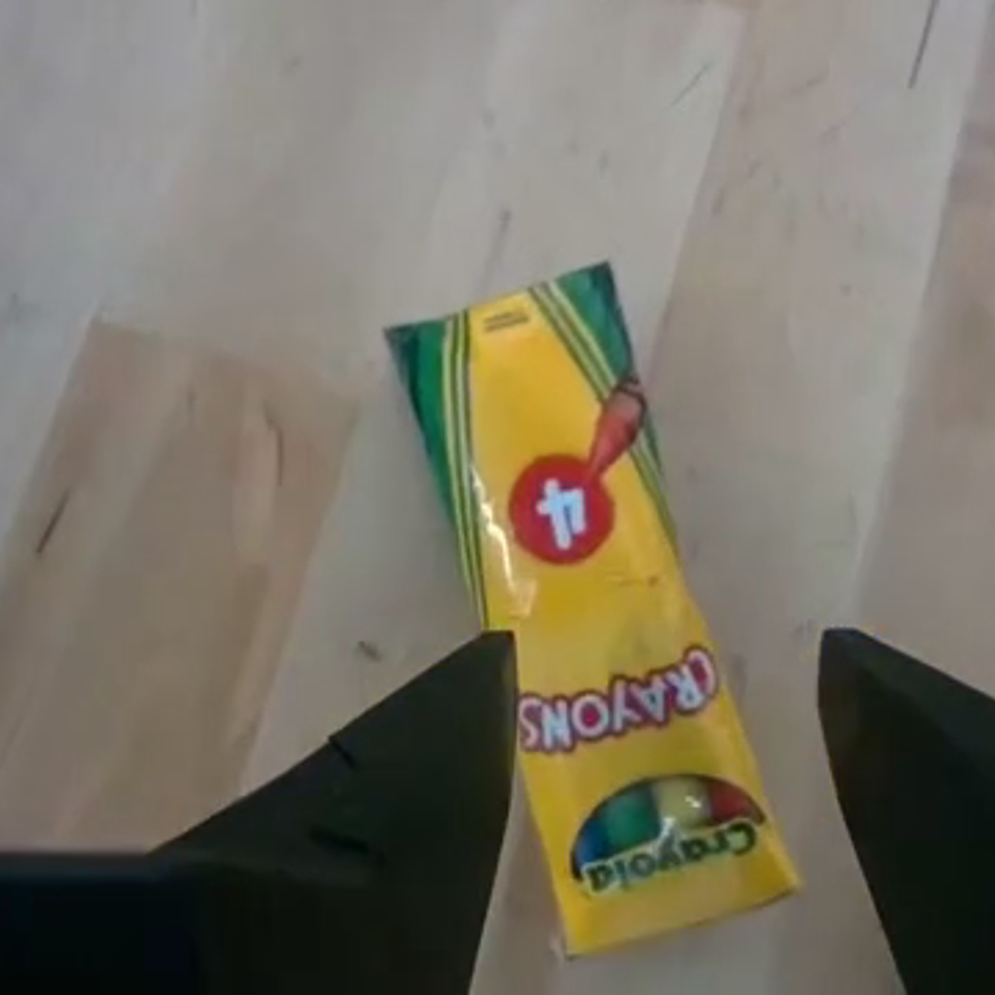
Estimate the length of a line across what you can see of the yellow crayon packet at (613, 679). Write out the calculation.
Real size ≈ 9.2 cm
Edges: (503, 296), (685, 926)
Size in the image = sqrt((685 - 503)^2 + (926 - 296)^2) = 656 px
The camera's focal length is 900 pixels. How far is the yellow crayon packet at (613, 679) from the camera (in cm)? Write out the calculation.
Distance from the camera = focal length * real size / size in the image = 900 * 9.2 / 656 = 12.6 cm
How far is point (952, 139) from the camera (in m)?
0.168
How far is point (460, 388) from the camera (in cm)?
12.6
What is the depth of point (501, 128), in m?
0.153
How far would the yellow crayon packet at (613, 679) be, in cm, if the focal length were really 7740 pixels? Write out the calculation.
Distance from the camera = focal length * real size / size in the image = 7740 * 9.2 / 656 = 108.5 cm
